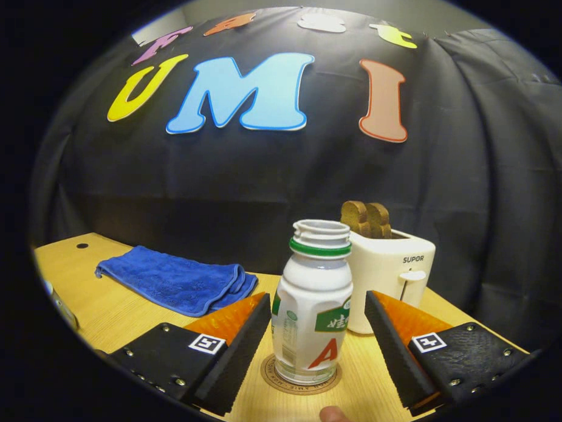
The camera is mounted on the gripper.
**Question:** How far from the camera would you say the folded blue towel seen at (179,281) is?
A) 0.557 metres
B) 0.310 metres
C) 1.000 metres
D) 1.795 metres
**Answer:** B) 0.310 metres

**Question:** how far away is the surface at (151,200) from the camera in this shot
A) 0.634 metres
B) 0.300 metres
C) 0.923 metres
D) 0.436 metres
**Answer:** D) 0.436 metres

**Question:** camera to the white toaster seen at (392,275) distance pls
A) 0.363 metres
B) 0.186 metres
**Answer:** B) 0.186 metres

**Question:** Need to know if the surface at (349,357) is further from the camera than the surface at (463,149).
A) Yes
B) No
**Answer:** B) No

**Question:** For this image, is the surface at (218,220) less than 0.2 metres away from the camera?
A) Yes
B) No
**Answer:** B) No

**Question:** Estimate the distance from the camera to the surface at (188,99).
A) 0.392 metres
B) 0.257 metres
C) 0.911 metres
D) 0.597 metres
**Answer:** A) 0.392 metres

